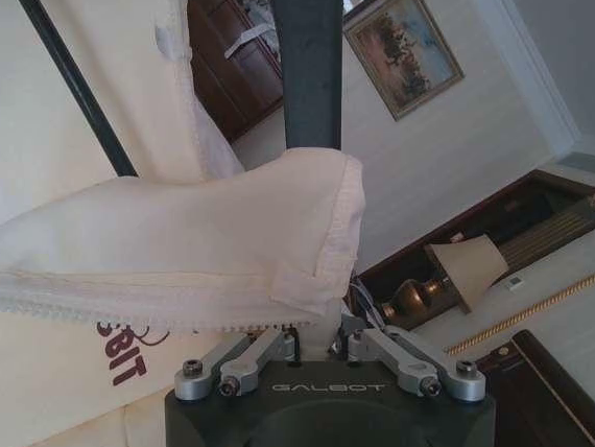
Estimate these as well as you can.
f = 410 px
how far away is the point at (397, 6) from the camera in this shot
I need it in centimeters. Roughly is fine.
311 centimeters
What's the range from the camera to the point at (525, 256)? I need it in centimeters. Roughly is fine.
242 centimeters
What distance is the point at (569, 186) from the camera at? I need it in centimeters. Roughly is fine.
281 centimeters
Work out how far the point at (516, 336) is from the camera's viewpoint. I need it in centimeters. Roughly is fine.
184 centimeters
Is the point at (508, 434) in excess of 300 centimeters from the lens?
no
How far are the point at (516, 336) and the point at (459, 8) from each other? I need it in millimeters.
2491 millimeters
